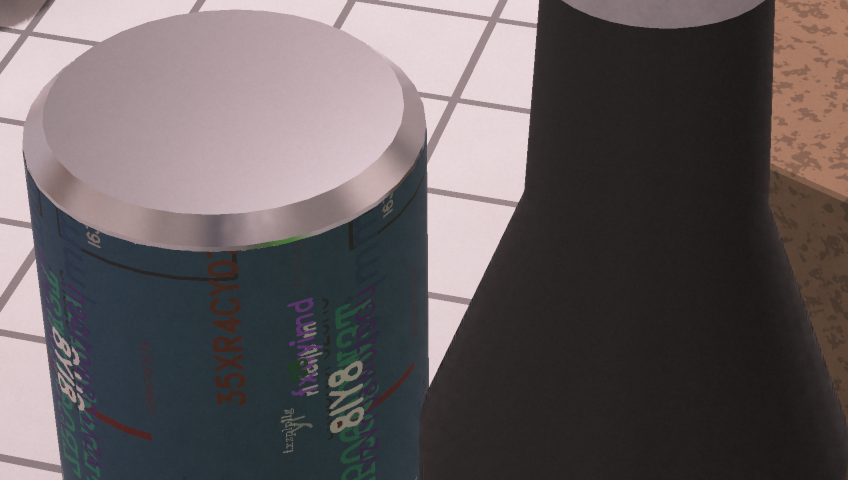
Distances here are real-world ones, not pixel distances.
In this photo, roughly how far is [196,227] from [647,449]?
0.453ft

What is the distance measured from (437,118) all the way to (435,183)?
2.8 centimetres

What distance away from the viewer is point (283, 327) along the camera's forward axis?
1.536ft

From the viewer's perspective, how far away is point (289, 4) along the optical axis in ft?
2.35

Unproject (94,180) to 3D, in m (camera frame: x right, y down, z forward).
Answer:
(-0.058, -0.010, 0.464)

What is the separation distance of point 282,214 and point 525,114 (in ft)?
0.73

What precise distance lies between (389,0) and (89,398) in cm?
25.1

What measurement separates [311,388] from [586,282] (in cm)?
15.2

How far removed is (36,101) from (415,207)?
7.3cm

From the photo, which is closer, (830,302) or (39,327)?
(830,302)

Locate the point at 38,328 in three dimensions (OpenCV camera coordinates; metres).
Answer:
(-0.088, 0.020, 0.605)

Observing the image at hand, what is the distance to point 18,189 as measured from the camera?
2.127 feet

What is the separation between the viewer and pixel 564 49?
1.049 ft

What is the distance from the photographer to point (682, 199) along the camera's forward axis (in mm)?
325

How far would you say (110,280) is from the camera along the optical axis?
1.528 feet

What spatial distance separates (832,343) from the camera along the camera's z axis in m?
0.54

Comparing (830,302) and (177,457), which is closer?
(177,457)

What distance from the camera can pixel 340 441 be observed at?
1.609 ft

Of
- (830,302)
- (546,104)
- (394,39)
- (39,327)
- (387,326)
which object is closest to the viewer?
(546,104)

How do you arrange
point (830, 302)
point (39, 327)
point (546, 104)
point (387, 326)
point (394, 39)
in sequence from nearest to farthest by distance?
point (546, 104), point (387, 326), point (830, 302), point (39, 327), point (394, 39)

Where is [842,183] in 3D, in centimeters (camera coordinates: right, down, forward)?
(8.3, -1.1, 52.1)

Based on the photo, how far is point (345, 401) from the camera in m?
0.49

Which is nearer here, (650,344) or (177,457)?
(650,344)
